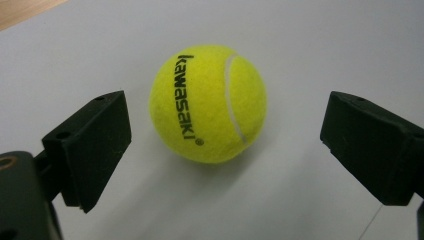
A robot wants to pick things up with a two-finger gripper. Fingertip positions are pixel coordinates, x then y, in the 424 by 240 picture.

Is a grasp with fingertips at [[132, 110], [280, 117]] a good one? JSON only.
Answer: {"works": true}

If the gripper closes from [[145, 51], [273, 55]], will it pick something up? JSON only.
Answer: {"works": false, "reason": "misses"}

